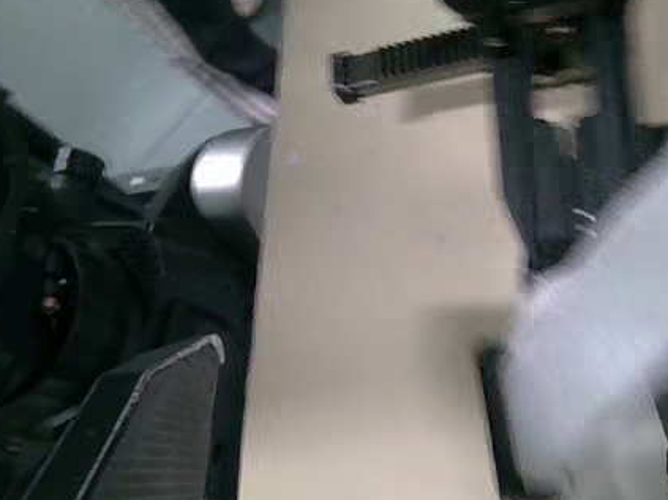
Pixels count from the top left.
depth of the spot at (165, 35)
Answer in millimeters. 842mm
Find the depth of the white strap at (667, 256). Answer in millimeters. 76mm
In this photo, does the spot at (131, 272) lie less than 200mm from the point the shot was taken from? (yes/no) no
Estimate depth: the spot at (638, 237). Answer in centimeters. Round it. 8cm
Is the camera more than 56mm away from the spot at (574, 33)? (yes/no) yes
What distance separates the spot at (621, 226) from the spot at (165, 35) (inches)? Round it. 33in
